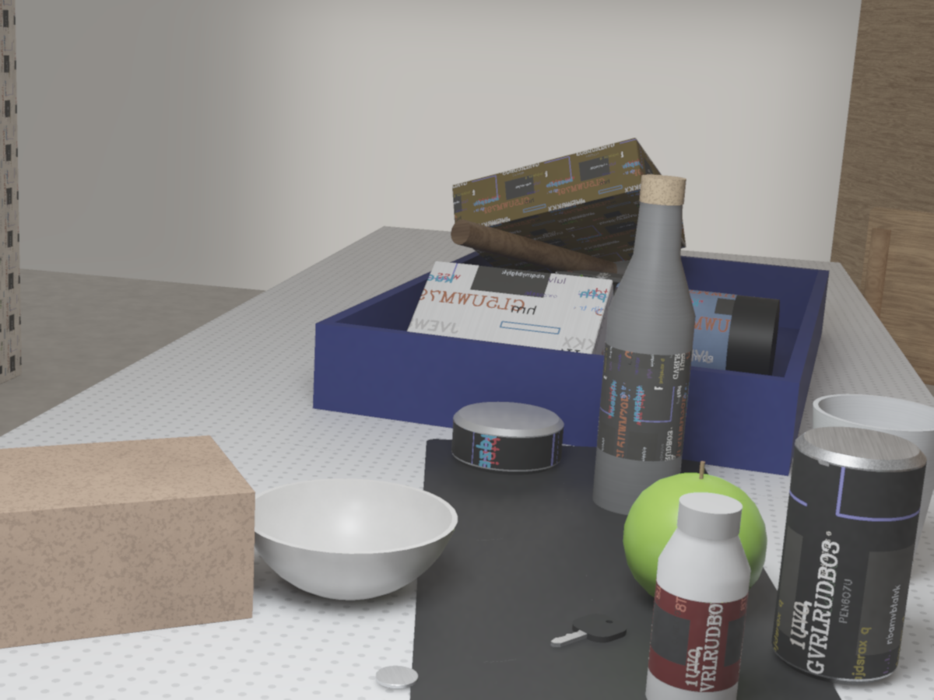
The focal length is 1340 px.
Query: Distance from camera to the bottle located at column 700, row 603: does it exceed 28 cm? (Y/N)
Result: Y.
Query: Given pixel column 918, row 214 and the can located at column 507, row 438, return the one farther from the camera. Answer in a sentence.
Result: Pixel column 918, row 214 is further away.
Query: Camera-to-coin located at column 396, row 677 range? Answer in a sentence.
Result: It's about 66.6 cm away.
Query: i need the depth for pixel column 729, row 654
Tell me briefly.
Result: Around 64.1 cm.
